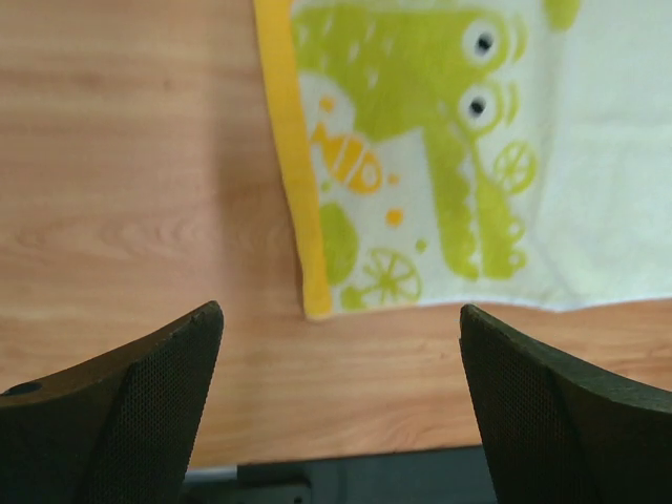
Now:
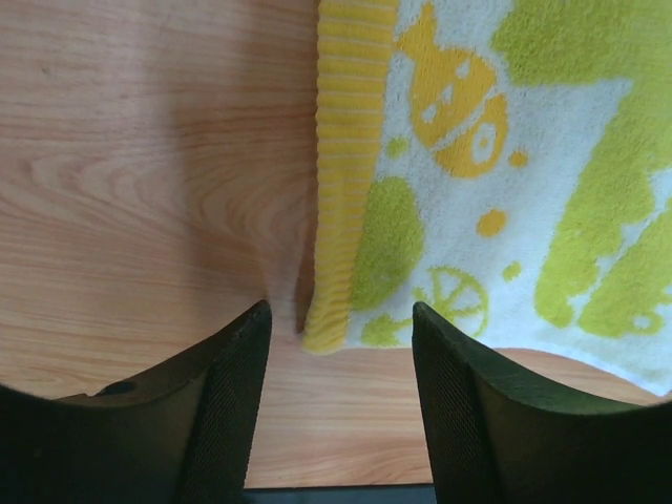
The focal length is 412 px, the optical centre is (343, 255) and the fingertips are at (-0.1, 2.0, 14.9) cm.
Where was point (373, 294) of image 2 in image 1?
[340, 273]
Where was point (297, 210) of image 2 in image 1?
[286, 228]
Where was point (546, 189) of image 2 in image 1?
[416, 192]
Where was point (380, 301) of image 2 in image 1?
[345, 278]
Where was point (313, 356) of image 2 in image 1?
[315, 325]
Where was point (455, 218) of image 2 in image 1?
[371, 218]
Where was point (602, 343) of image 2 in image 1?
[505, 285]
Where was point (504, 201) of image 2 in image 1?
[395, 203]
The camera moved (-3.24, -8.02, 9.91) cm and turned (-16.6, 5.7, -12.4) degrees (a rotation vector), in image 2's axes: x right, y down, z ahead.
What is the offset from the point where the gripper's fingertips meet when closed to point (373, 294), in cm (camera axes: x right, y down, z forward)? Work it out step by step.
Match in image 1: (340, 273)
Lens distortion: small
Corrected for the turn = (340, 273) rotated by (16.6, -5.7, 12.4) degrees = (307, 146)
Shift in y = 146 - 294 = -148 px
Pixels from centre = 146 - 255 = -109 px
Depth = (focal length * move down - pixels from centre * move ahead) / shift = (412 * (-8.02) - (-109) * 9.91) / (-148) = (-3304.24 - (-1080.19)) / (-148) = -2224.05 / (-148) = 15.0 cm
Right of the camera = (x - centre x) * depth / focal length = (373 - 343) * 15.0 / 412 = 1.1 cm
Down from the camera = (y - centre y) * depth / focal length = (294 - 255) * 15.0 / 412 = 1.4 cm
Offset = (right, down, depth) - fingertips = (1.1, 1.4, 15.0) - (-0.1, 2.0, 14.9) = (1.2, -0.6, 0.1) cm
Between the fingers? maybe
